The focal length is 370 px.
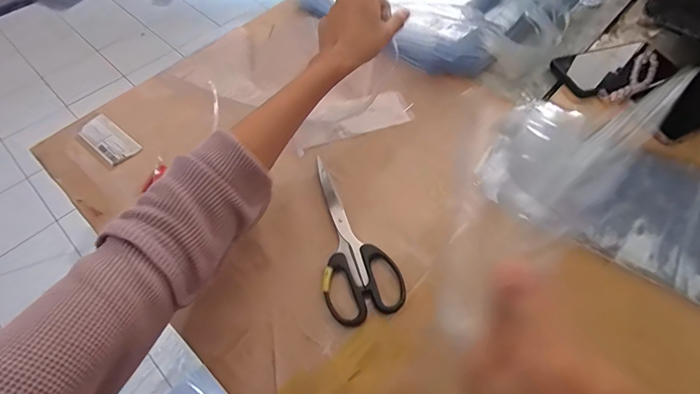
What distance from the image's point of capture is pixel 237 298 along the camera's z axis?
34.5 cm

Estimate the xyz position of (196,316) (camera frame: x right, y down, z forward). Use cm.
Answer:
(-14.0, 10.9, 33.6)

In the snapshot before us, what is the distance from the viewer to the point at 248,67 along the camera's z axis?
527mm

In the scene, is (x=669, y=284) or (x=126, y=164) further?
(x=126, y=164)

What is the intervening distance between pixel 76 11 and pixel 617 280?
115.75 inches

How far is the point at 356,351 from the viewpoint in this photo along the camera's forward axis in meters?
0.321

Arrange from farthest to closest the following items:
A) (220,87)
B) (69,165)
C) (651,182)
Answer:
(220,87) → (69,165) → (651,182)

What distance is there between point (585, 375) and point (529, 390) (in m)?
0.021

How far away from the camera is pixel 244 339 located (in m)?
0.330

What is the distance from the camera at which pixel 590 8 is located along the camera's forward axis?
2.040 ft

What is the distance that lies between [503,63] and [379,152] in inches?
10.10

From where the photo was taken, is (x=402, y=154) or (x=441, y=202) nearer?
(x=441, y=202)

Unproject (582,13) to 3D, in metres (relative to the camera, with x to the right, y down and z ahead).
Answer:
(0.388, -0.306, 0.614)

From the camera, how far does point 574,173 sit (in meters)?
0.404

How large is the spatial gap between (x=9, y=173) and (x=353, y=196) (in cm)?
174.1

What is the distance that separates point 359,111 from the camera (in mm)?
485

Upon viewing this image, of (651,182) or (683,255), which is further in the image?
(651,182)

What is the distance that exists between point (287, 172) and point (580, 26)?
53.3 cm

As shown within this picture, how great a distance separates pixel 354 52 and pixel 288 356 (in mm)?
289

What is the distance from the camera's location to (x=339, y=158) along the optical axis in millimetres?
439

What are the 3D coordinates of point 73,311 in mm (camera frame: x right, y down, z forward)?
(-167, 69, 222)

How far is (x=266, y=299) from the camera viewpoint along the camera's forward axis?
1.135 feet

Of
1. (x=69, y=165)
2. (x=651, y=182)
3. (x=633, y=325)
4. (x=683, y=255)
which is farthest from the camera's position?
(x=69, y=165)
